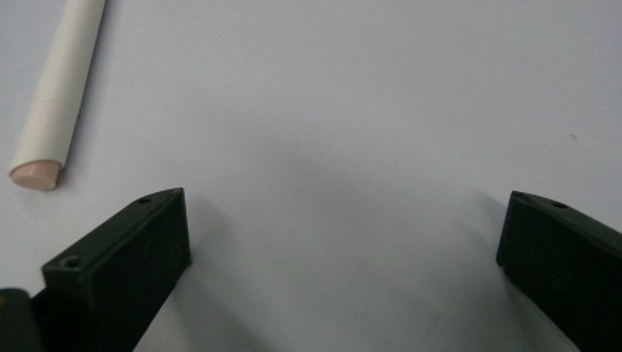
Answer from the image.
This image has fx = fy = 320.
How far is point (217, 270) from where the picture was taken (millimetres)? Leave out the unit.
92
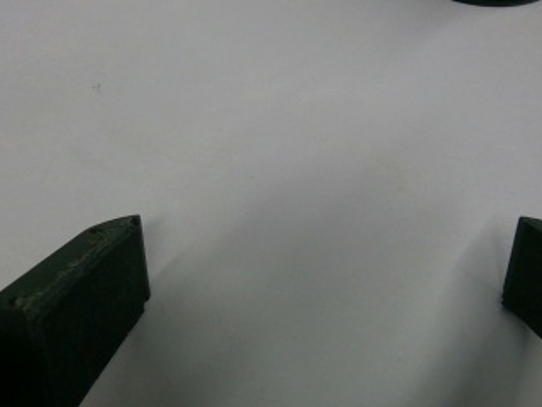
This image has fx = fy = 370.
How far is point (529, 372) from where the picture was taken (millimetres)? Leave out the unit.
78
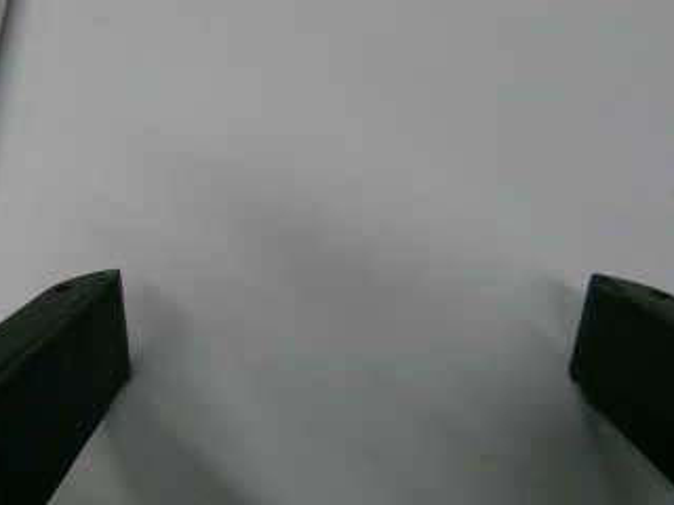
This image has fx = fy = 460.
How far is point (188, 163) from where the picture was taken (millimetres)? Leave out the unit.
116
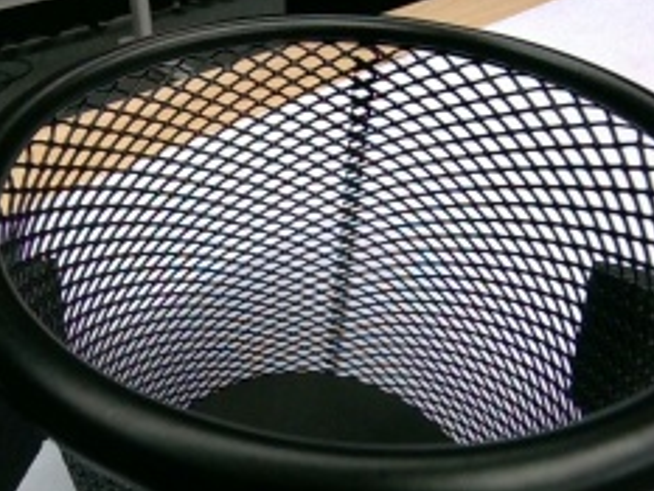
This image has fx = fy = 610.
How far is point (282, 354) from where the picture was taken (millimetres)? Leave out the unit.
163
